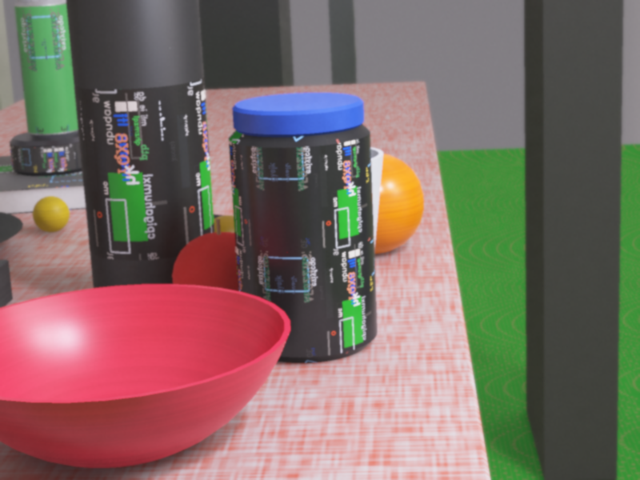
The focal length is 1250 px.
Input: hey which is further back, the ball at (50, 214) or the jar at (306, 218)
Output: the ball
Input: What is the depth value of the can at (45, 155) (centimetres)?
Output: about 122.3 centimetres
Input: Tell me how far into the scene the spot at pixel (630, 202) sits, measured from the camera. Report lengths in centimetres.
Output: about 418.9 centimetres
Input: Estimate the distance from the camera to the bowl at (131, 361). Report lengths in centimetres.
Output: about 71.3 centimetres
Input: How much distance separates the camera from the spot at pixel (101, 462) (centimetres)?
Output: about 59.6 centimetres
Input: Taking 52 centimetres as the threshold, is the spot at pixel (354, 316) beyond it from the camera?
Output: yes
